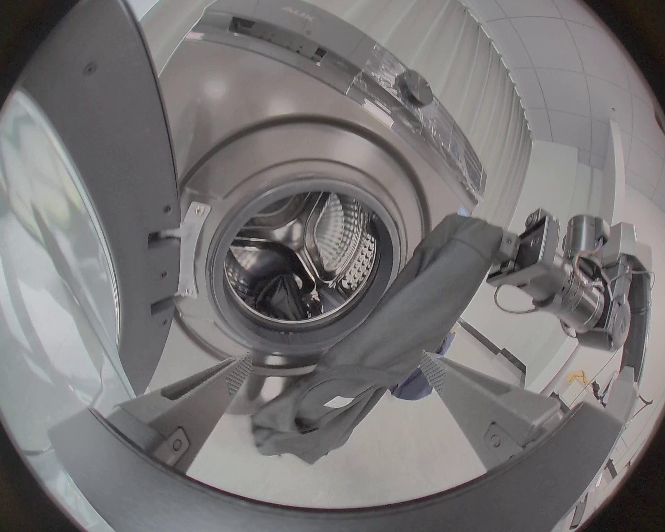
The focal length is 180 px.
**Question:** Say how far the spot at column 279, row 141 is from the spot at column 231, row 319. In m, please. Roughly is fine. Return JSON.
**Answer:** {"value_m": 0.25}

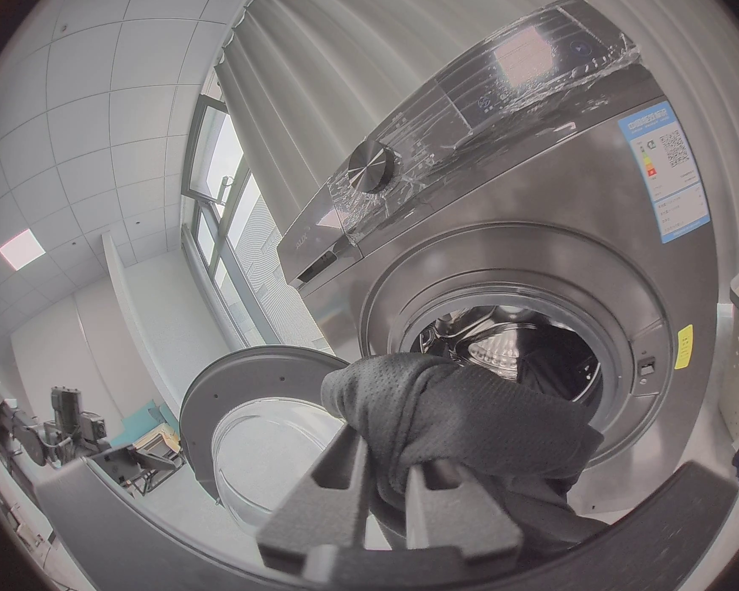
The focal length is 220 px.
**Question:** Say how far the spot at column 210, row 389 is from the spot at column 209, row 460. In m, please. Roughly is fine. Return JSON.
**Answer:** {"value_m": 0.16}

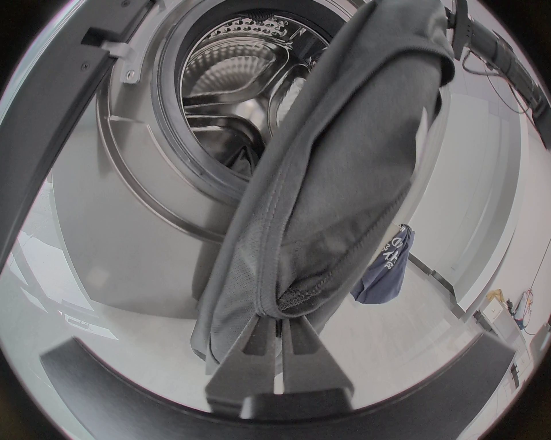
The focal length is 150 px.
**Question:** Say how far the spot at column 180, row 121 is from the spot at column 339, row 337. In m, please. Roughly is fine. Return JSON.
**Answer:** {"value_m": 0.59}

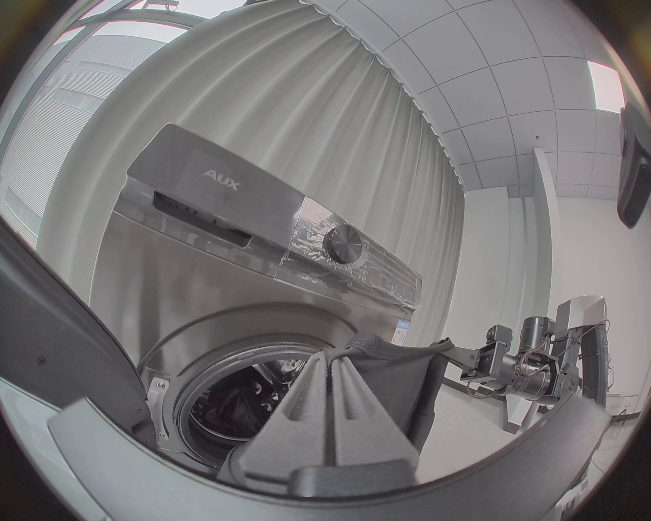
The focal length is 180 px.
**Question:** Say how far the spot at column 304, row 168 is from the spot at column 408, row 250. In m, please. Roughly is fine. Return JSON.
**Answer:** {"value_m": 0.98}

